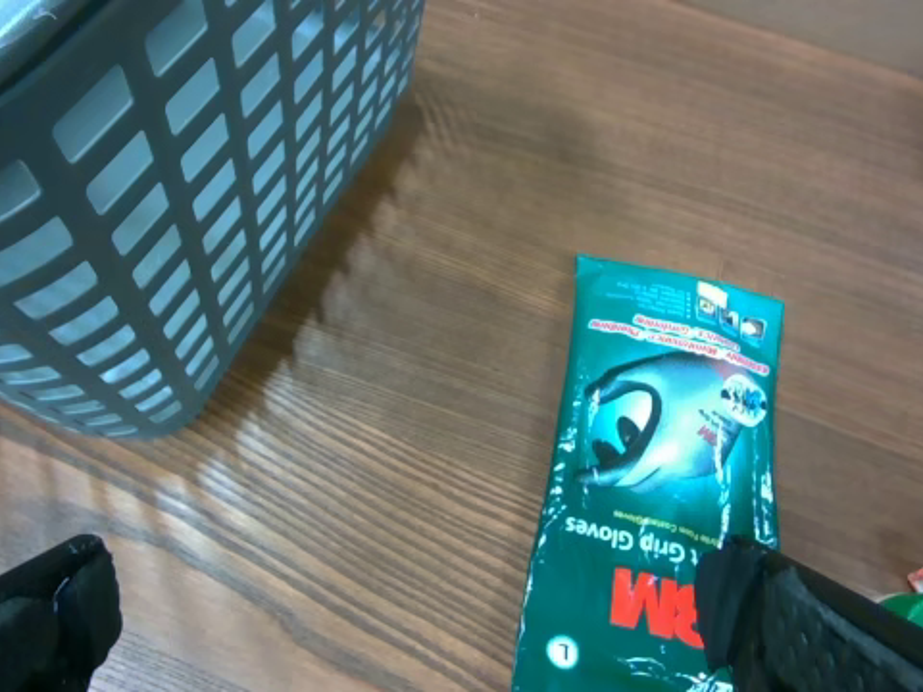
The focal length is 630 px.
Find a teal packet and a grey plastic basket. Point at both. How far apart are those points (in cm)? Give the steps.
Teal packet: pixel (660, 481), depth ≈ 35.4 cm
Grey plastic basket: pixel (58, 237), depth ≈ 17.1 cm
Difference across the image ≈ 26.0 cm
Depth difference = 35.4 - 17.1 = 18.3 cm
Total distance = √(difference across the image² + depth difference²) = √(26.0² + 18.3²) = 31.8 cm
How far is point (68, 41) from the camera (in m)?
0.136
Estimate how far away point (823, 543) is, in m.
0.361
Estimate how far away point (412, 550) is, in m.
0.346
